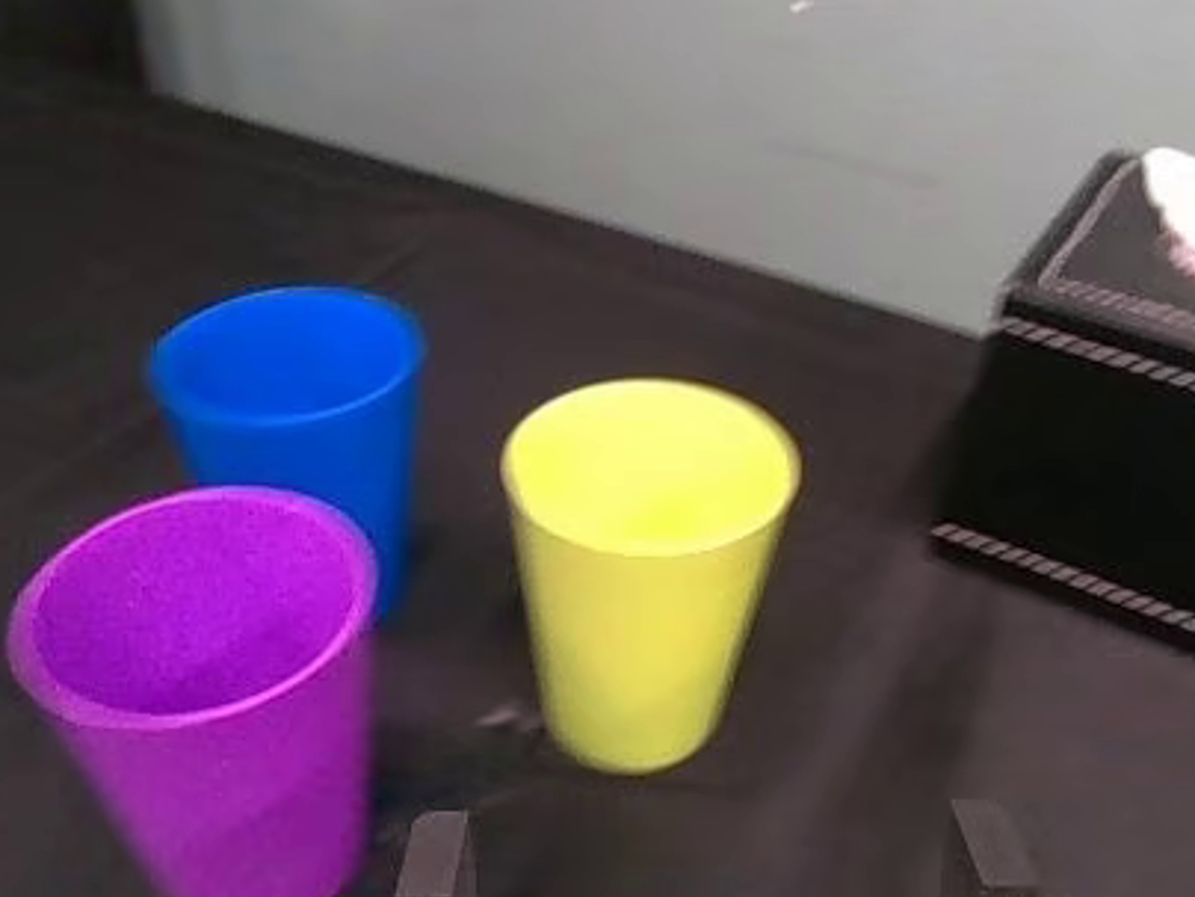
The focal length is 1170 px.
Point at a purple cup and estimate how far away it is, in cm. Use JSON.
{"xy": [187, 643], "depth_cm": 25.8}
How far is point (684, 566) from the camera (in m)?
0.24
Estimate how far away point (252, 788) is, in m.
0.21
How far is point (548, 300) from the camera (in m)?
0.49
